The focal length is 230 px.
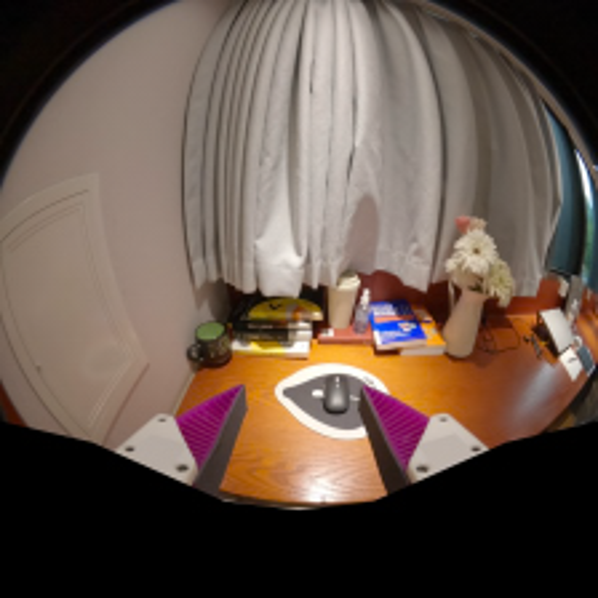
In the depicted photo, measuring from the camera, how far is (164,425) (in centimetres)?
8.5

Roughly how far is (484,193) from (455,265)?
34.4 cm

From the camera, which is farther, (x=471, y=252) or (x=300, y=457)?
(x=471, y=252)

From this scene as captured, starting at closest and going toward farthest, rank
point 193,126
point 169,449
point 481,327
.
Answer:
1. point 169,449
2. point 193,126
3. point 481,327

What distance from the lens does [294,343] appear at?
633mm

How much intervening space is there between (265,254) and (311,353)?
30.3 centimetres

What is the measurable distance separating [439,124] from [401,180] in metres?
0.21

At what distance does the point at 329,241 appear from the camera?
0.51m

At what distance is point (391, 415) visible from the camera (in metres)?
0.11

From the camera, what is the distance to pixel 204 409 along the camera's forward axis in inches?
4.45

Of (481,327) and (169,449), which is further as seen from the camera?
(481,327)

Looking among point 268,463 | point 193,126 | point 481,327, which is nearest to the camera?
point 268,463

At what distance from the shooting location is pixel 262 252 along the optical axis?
49.5 centimetres

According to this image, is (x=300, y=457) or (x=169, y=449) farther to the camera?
(x=300, y=457)

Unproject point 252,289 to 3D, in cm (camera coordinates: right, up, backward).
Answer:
(-10.8, 2.0, -52.9)

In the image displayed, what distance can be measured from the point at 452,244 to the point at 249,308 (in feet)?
2.04

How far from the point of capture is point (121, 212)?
0.925ft

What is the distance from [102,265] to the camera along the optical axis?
0.25m

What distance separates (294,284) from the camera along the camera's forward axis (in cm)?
50.8

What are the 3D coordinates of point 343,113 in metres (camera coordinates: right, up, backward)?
(0.093, 0.396, -0.375)

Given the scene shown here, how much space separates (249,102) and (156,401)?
2.190 feet

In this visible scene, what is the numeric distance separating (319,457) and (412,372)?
0.34 m

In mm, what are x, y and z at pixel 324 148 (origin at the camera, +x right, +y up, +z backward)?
(52, 312, -412)
